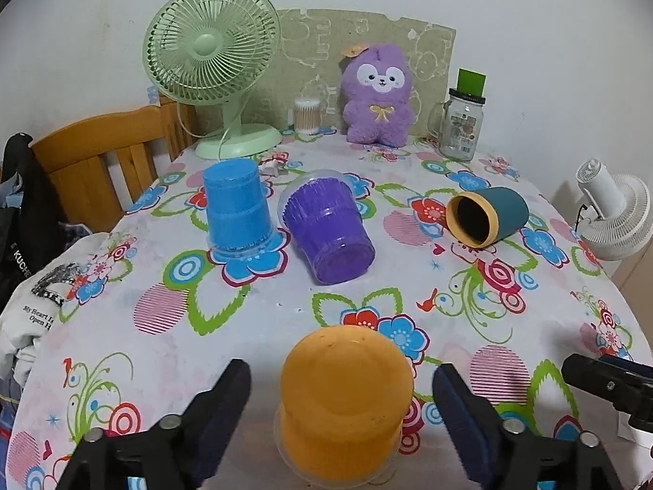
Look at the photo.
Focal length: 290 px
Suppose someone insists the purple cup @ (319,211) is not farther from the camera than the orange cup @ (345,378). Are they right or wrong? Return JSON. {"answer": "wrong"}
Leaving out the nearer of the purple cup @ (319,211) and the orange cup @ (345,378) to the camera, is the purple cup @ (319,211) the one left? Return JSON. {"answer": "yes"}
